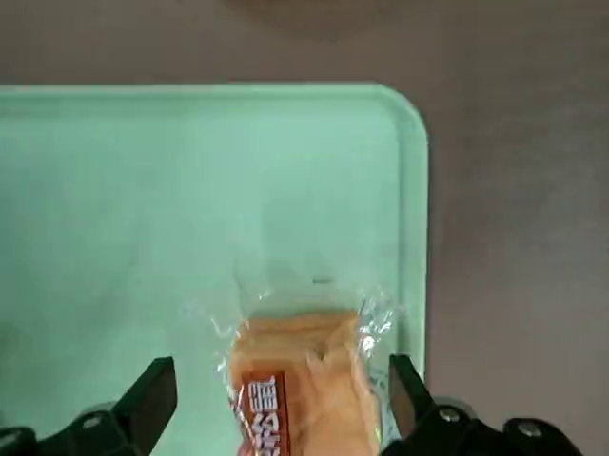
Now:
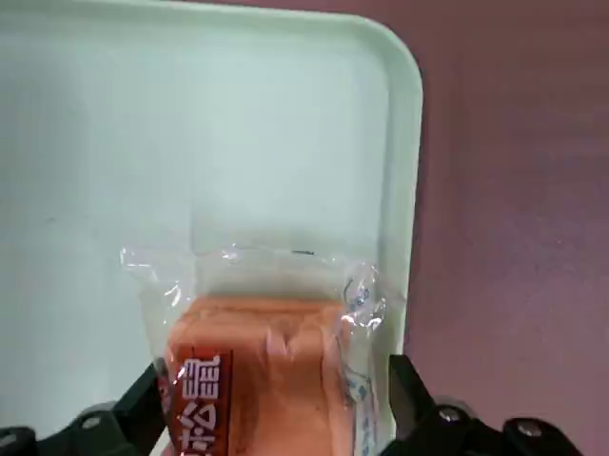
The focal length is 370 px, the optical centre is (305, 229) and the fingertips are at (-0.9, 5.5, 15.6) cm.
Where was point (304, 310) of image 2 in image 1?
[329, 324]
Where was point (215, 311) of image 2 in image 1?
[259, 334]
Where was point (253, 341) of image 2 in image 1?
[296, 362]
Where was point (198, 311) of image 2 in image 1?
[247, 338]
